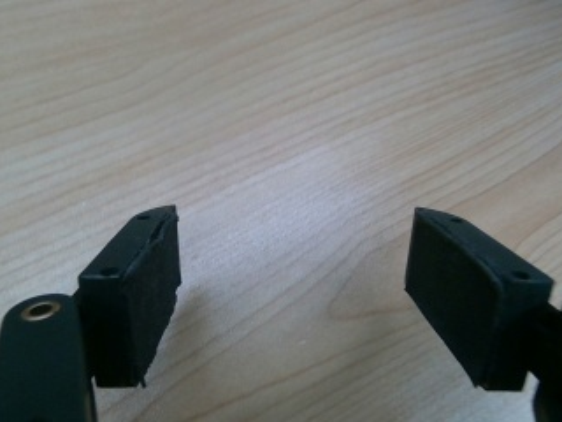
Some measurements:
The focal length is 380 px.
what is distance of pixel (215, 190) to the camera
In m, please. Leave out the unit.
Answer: 0.133
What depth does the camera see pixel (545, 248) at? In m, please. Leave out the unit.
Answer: 0.131
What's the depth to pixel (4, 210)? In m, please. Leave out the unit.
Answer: 0.123
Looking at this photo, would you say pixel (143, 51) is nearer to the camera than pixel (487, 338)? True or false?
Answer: false
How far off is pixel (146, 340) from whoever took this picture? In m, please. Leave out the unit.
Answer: 0.074
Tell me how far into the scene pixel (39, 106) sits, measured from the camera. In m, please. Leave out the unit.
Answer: 0.147
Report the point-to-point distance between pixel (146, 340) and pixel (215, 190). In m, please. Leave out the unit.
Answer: 0.067
